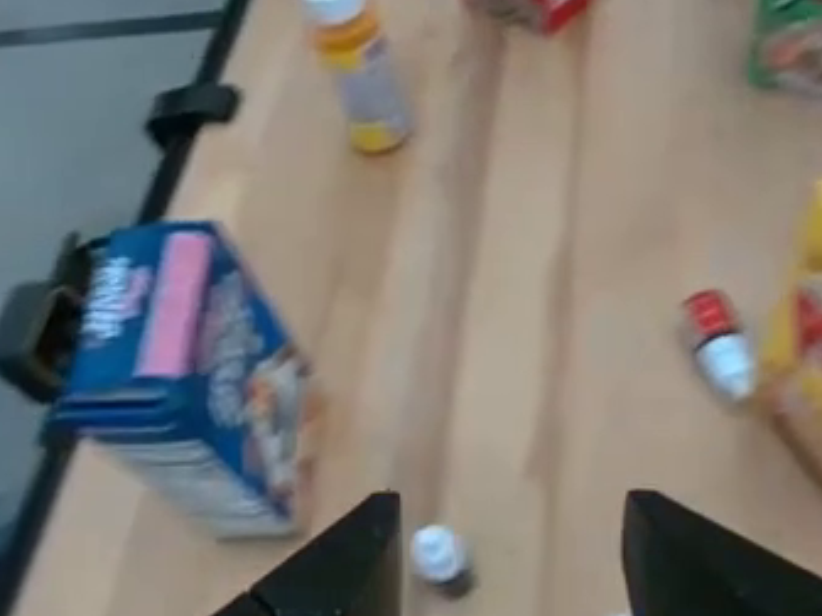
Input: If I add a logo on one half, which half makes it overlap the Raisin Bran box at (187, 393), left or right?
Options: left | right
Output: left
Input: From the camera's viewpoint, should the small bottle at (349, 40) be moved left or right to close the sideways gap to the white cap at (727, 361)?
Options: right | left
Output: right
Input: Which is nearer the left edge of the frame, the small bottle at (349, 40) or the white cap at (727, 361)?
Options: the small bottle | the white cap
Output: the small bottle
